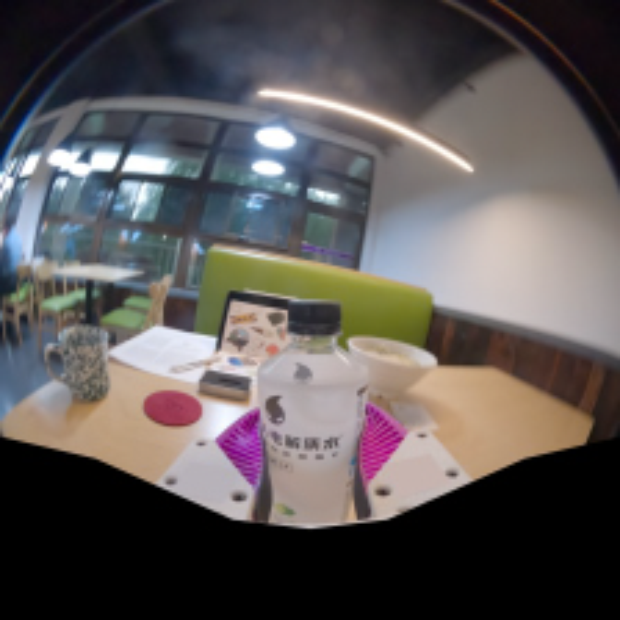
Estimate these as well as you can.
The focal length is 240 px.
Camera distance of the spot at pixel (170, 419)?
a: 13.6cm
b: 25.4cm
b
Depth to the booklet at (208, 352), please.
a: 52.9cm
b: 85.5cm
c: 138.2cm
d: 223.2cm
a
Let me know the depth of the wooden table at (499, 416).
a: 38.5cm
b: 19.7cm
a
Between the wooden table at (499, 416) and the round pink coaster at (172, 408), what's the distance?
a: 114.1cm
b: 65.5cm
b
